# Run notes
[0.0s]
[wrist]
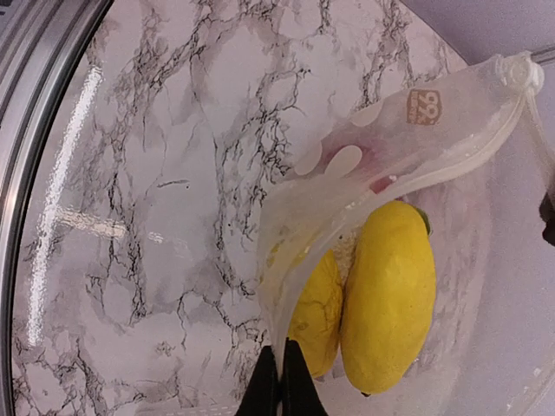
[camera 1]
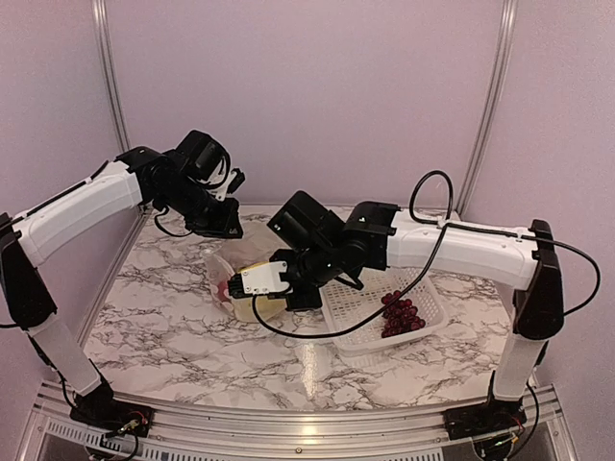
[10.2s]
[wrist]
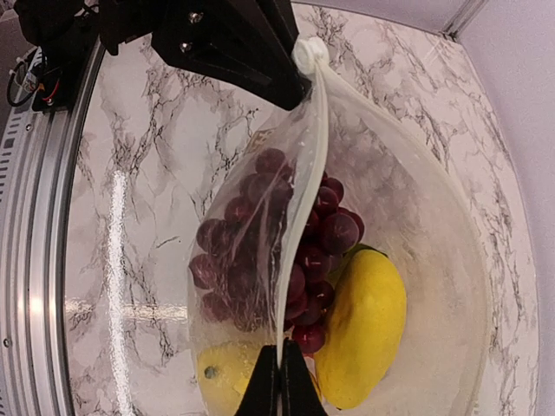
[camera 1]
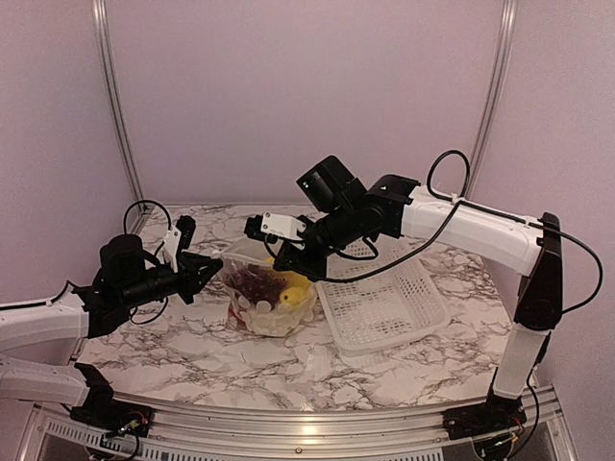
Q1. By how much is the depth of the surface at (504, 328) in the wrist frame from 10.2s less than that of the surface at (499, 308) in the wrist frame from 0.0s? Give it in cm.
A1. 10.8 cm

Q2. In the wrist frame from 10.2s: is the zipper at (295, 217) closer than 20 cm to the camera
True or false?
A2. true

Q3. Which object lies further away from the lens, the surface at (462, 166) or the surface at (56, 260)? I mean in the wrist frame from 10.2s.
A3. the surface at (462, 166)

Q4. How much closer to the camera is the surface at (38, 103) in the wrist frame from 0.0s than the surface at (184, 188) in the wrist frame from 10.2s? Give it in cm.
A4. 12.3 cm

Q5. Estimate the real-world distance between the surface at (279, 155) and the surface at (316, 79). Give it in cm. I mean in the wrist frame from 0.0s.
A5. 10.5 cm

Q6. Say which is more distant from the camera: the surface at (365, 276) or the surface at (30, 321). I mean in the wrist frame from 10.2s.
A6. the surface at (30, 321)

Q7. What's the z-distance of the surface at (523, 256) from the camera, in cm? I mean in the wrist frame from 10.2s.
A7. 37.9 cm

